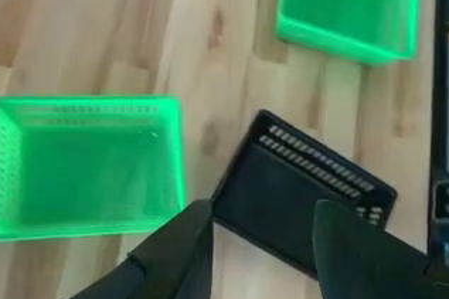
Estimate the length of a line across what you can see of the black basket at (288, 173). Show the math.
Actual size ≈ 11.4 cm
Edges: (271, 252), (332, 151)
Size in pixels = √((332 - 271)² + (252 - 151)²) = 118 px
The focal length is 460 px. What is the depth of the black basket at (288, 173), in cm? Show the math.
Depth = focal length · actual size / size in pixels = 460 · 11.4 / 118 = 44.4 cm
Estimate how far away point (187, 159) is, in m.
0.447
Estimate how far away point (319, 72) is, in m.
0.505
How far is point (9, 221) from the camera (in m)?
0.373
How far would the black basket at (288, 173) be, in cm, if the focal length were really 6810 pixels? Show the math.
Depth = focal length · actual size / size in pixels = 6810 · 11.4 / 118 = 657.9 cm
